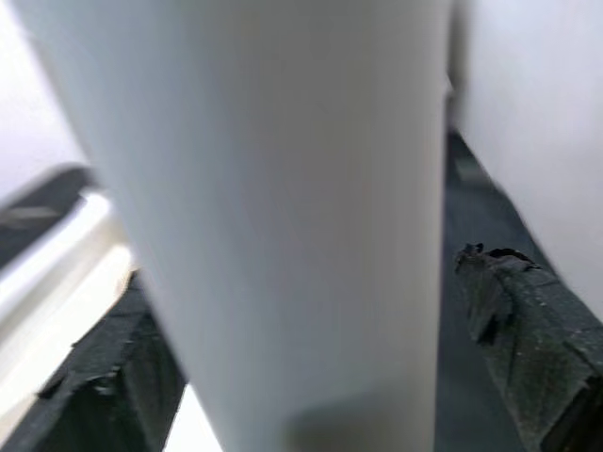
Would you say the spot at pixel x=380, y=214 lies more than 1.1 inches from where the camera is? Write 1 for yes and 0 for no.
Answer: 1
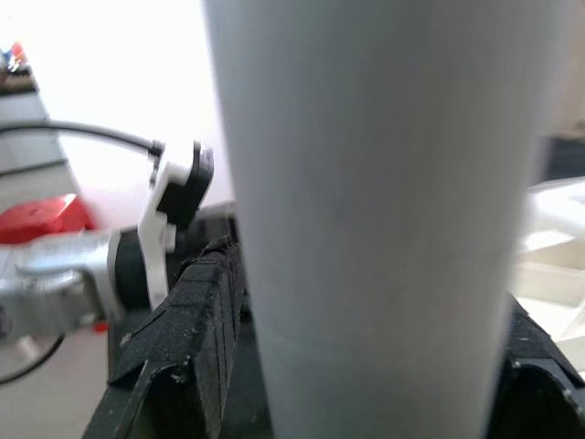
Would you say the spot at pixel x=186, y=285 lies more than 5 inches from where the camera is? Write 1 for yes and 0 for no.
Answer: 0
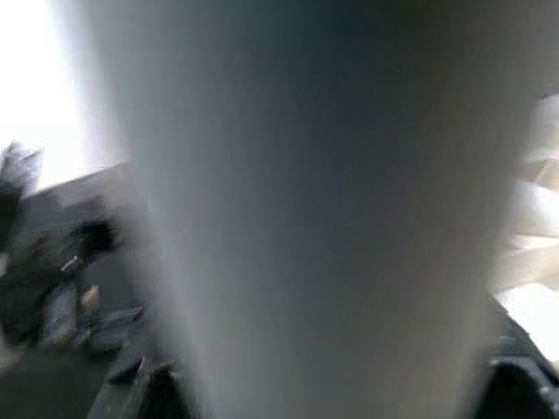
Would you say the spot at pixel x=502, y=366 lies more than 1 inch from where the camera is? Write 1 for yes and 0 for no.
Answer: 1
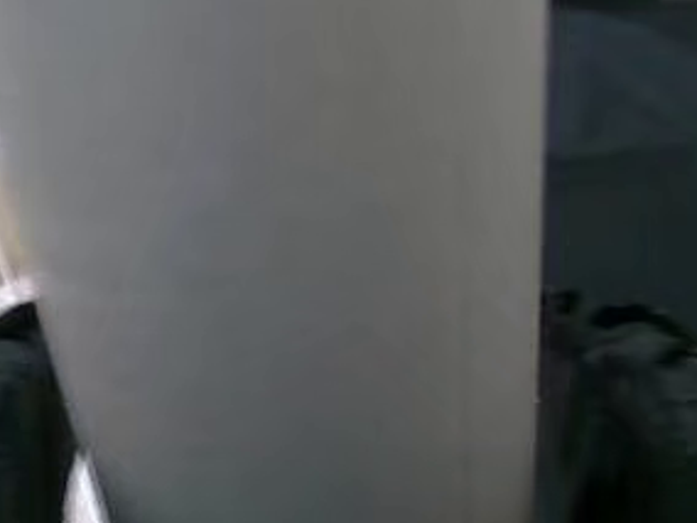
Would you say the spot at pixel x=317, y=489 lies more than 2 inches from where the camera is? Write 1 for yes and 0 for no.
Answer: 1
